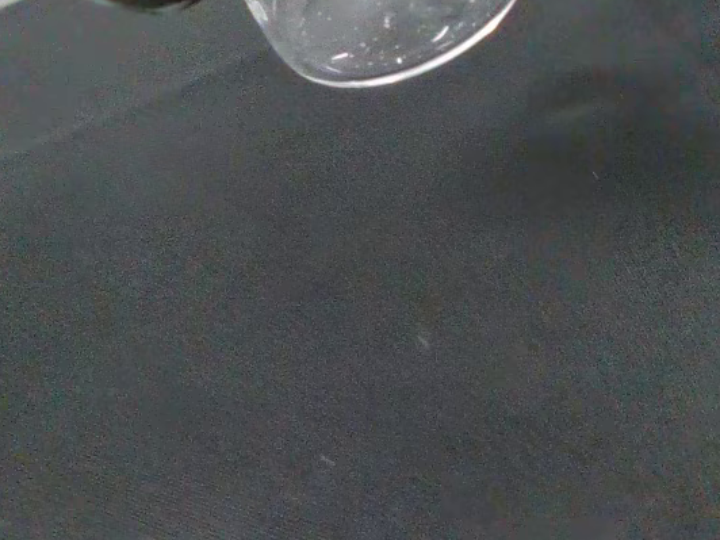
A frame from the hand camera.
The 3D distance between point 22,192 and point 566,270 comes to 233 mm.
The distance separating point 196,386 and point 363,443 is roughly 52 mm.
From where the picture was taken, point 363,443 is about 166 mm away.
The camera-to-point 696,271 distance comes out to 169 mm.
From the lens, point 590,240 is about 187 mm away.
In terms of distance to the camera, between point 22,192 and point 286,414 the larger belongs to point 22,192.
